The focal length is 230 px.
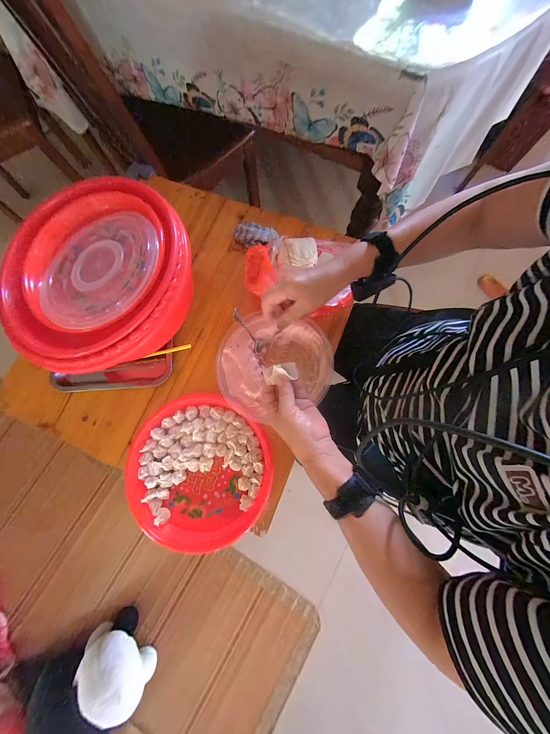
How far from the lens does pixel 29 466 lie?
1.192 meters

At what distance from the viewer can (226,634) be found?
950mm

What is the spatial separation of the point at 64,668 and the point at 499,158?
3.327 meters

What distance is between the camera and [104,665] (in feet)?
2.643

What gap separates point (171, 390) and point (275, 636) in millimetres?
1119

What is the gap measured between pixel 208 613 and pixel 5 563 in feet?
3.277

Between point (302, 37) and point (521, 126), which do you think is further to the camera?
point (521, 126)

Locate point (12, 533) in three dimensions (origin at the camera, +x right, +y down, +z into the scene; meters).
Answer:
(-1.284, 0.811, 1.143)

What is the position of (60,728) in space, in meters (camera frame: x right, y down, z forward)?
(-0.842, 1.420, 0.919)

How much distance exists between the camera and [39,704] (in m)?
0.942

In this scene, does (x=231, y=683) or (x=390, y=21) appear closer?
(x=390, y=21)

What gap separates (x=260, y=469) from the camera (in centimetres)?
46.2

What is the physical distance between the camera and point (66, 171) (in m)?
1.445

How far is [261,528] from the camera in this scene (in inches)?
17.67

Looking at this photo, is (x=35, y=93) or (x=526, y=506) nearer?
(x=526, y=506)

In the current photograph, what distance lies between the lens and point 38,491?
118.8cm

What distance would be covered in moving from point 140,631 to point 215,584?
0.340 metres

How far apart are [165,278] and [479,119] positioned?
2.522 feet

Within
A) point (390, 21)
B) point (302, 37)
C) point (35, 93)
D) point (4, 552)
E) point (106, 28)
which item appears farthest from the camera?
point (4, 552)

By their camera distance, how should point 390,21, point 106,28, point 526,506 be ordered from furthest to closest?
point 106,28 > point 390,21 > point 526,506

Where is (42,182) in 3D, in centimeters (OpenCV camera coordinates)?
(-150.4, -119.3, 151.1)

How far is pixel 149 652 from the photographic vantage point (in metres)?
0.886

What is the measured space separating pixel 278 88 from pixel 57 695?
2172 millimetres
